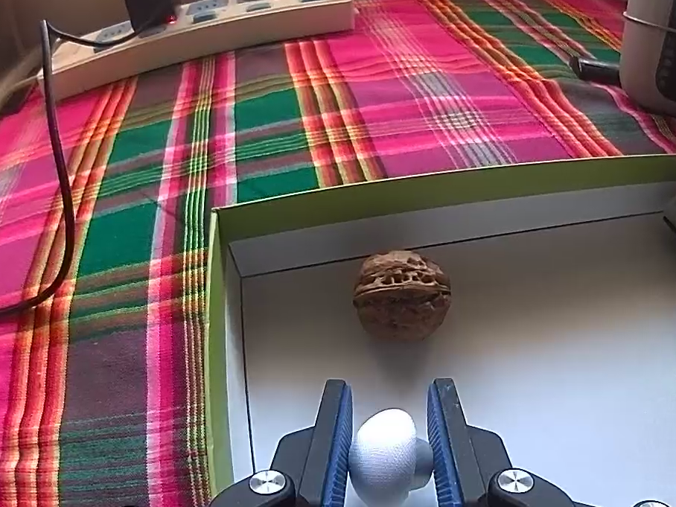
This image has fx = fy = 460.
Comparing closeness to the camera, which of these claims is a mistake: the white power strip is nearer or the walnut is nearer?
the white power strip is nearer
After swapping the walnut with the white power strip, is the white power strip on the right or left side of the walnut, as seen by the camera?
right
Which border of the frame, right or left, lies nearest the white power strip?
left
